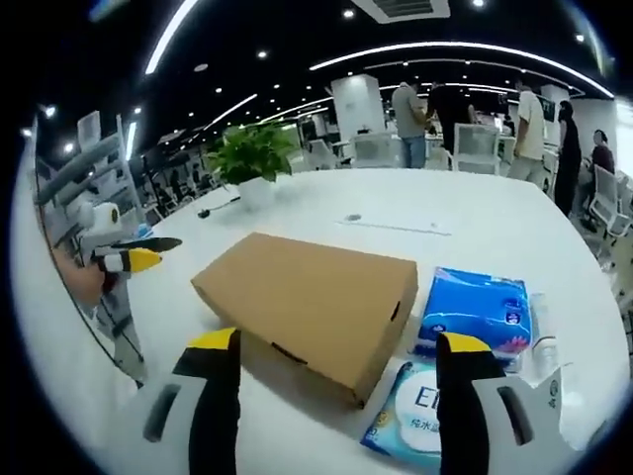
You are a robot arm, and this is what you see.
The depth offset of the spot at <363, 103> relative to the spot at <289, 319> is 445 cm.
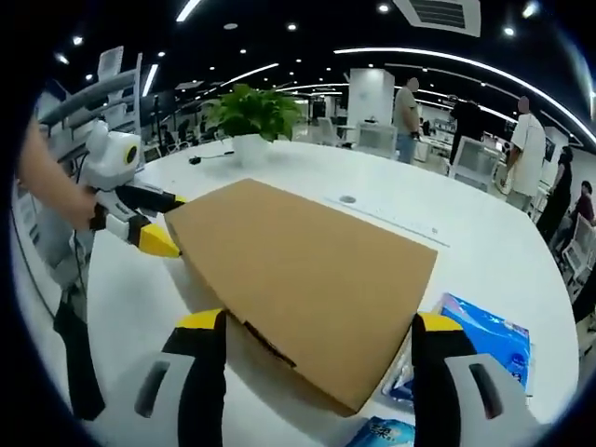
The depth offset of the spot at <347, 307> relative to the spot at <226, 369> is -3 cm.
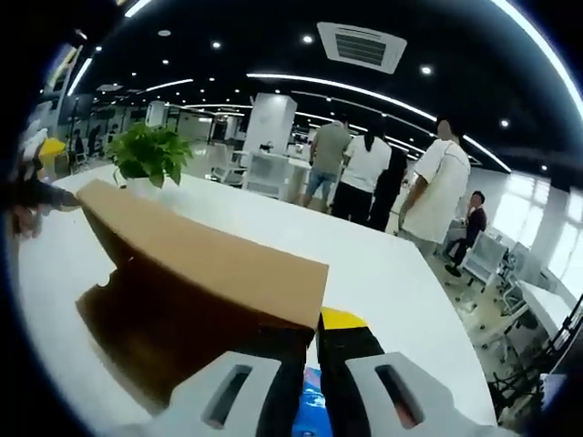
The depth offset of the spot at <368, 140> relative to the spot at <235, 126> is -352 cm.
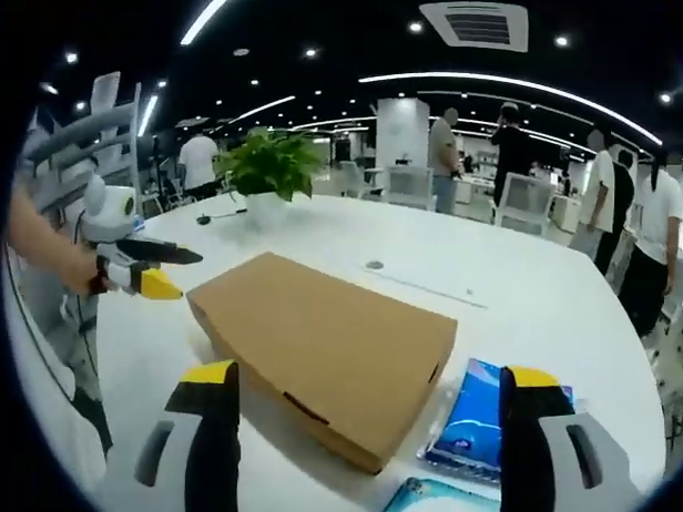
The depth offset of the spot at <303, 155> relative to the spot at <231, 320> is 48 cm.
